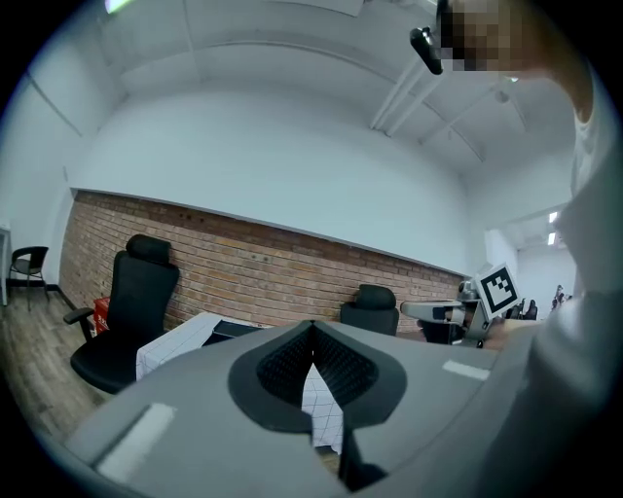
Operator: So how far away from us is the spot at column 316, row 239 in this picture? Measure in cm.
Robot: 107 cm
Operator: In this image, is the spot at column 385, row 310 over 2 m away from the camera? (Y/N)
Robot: N
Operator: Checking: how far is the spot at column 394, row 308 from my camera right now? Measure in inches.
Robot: 39 in
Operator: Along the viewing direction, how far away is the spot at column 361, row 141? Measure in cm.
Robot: 118 cm
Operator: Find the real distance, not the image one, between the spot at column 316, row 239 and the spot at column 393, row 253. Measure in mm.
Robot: 610 mm
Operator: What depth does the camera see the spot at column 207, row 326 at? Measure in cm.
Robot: 65 cm
